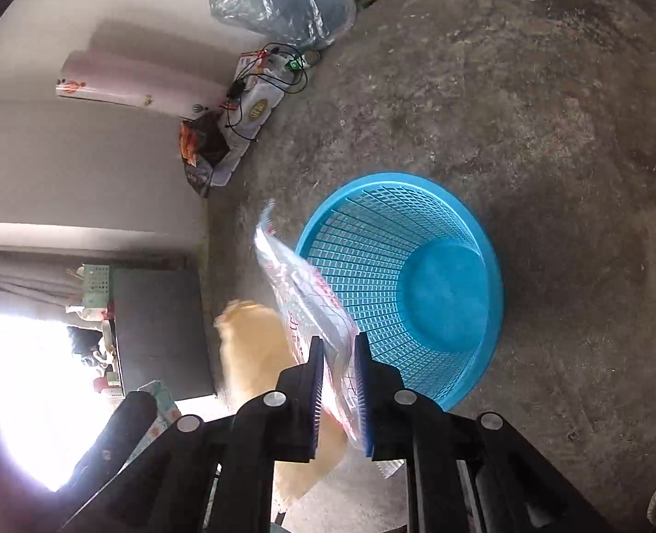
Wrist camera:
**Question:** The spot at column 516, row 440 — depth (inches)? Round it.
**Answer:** Somewhere near 2 in.

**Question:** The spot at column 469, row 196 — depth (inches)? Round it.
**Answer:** Somewhere near 16 in.

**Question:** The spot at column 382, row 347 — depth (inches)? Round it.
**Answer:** Somewhere near 15 in.

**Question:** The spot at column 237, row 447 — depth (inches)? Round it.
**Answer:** Somewhere near 2 in.

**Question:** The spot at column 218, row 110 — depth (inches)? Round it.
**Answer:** Somewhere near 35 in.

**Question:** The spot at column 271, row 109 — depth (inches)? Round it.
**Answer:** Somewhere near 33 in.

